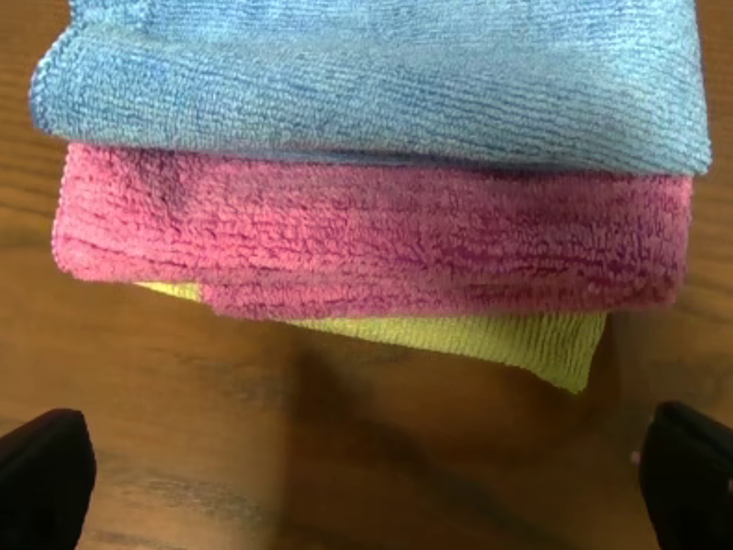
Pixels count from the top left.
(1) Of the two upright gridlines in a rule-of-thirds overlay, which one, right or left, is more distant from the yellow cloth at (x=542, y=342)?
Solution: left
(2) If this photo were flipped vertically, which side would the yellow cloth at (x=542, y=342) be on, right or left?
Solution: right
